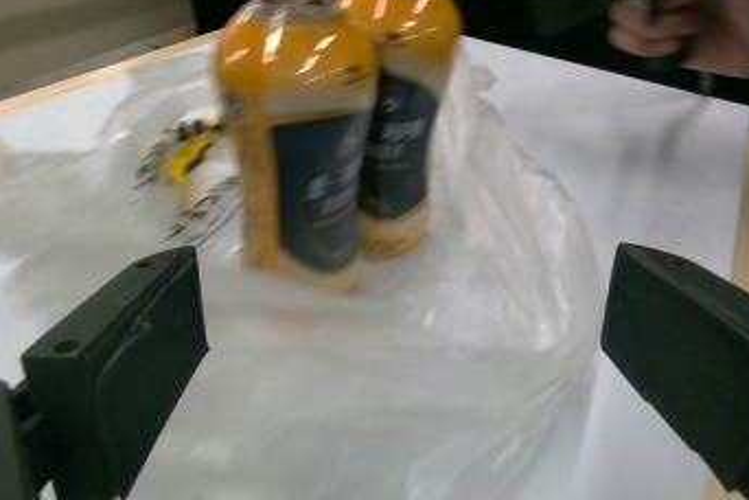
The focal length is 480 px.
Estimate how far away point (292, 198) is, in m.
0.187
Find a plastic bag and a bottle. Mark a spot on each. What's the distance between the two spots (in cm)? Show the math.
Plastic bag: at (375, 395), depth ≈ 21.4 cm
Bottle: at (296, 66), depth ≈ 15.5 cm
Offset in the image plane ≈ 13.0 cm
Depth offset = 21.4 - 15.5 = 5.9 cm
Total distance = sqrt(offset in the image plane^2 + depth offset^2) = sqrt(13.0^2 + 5.9^2) = 14.3 cm
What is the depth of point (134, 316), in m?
0.076
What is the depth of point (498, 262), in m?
0.287
